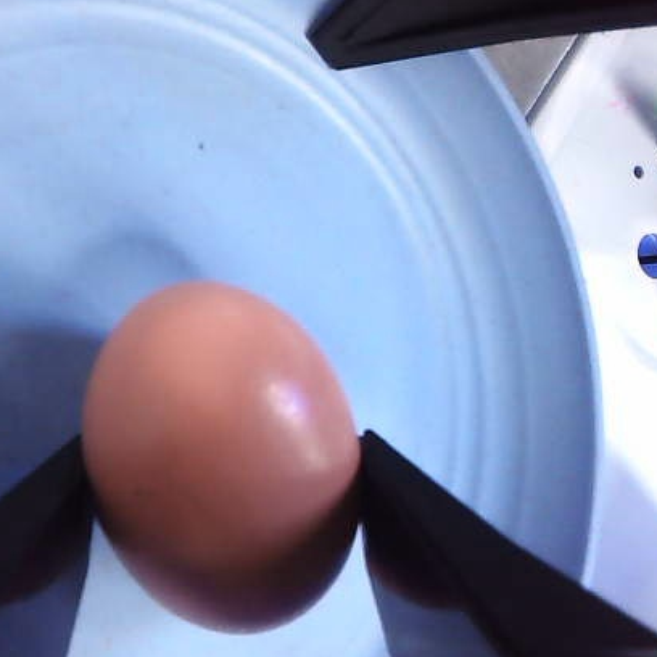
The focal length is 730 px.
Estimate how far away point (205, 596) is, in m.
0.142
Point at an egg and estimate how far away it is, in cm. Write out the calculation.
Pixel: (223, 456)
Edges: (176, 285), (270, 626)
Span in the image = sqrt((270 - 176)**2 + (626 - 285)**2) = 354 px
Physical span ~ 7.3 cm
Depth = focal length * physical span / span in the image = 730 * 7.3 / 354 = 15.1 cm
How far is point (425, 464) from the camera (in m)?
0.177
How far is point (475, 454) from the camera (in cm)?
17.9
